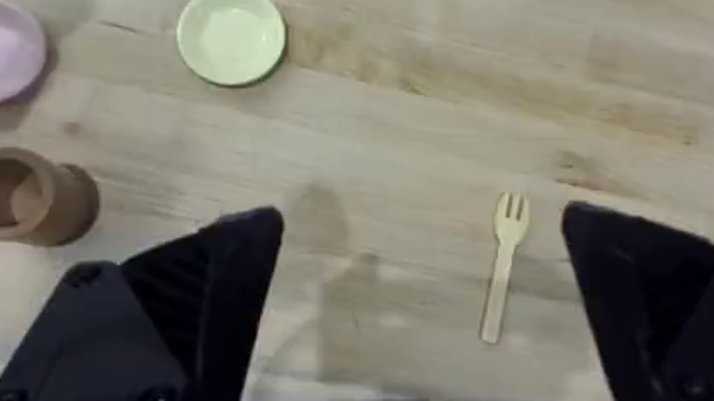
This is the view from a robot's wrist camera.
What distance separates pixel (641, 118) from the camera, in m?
0.487 m
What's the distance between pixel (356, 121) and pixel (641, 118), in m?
0.233 m
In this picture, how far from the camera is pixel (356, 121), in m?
0.479 m
